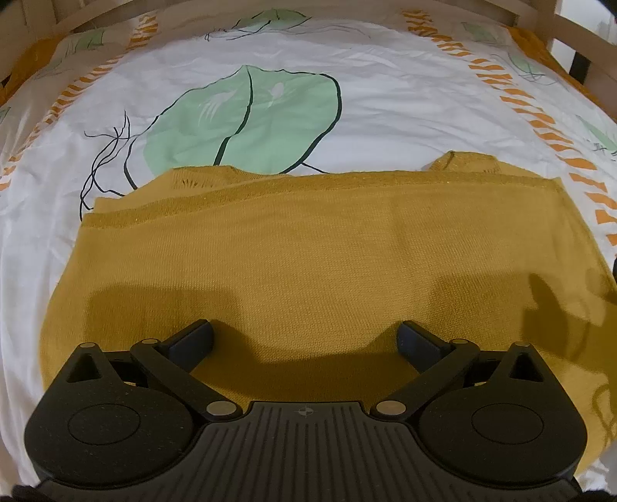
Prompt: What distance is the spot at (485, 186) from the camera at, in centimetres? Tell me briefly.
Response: The z-distance from the camera to the spot at (485, 186) is 17.7 centimetres.

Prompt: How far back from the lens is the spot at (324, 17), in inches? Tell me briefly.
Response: The distance from the camera to the spot at (324, 17) is 21.0 inches.

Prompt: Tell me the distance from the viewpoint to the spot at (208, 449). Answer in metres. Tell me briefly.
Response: The distance from the camera to the spot at (208, 449) is 0.046 metres.

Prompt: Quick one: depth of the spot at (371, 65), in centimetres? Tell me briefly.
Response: The distance between the lens and the spot at (371, 65) is 33.2 centimetres.

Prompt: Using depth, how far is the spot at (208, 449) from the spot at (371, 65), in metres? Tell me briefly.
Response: The spot at (371, 65) lies at a distance from the spot at (208, 449) of about 0.436 metres.

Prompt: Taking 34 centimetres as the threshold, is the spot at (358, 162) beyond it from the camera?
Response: no

